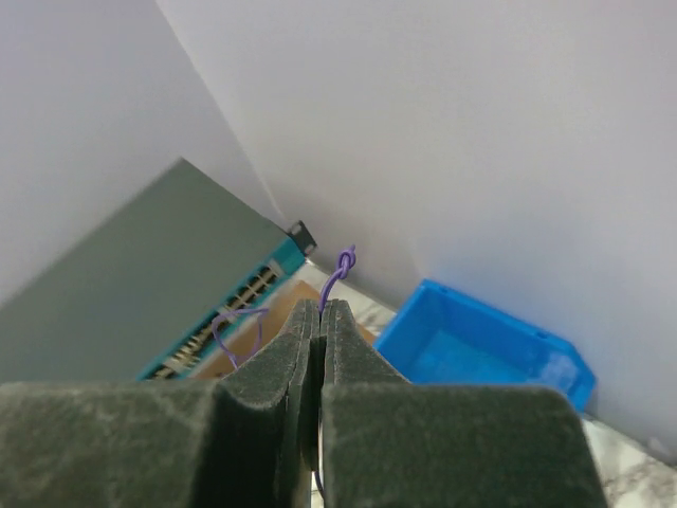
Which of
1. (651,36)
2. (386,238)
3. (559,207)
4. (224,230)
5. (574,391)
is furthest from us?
(386,238)

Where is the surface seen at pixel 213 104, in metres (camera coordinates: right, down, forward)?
(-0.201, -0.239, 0.649)

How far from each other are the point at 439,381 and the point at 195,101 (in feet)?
1.824

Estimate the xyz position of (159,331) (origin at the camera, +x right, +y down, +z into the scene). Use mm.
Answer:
(-173, 72, 391)

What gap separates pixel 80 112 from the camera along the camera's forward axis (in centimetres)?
52.9

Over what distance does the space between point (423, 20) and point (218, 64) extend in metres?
0.359

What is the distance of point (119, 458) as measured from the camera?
30 mm

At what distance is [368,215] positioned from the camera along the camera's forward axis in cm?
58.9

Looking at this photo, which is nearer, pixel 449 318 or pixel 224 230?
pixel 224 230

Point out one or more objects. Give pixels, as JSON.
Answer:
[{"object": "purple cable", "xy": [336, 277]}]

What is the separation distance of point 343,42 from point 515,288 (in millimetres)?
324

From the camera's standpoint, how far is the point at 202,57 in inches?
22.79

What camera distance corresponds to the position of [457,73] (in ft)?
1.055

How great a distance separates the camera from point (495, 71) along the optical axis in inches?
11.72

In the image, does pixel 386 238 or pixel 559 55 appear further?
pixel 386 238

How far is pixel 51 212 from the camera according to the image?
0.549m

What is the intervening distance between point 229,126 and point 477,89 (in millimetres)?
471

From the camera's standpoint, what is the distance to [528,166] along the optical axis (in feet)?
1.124
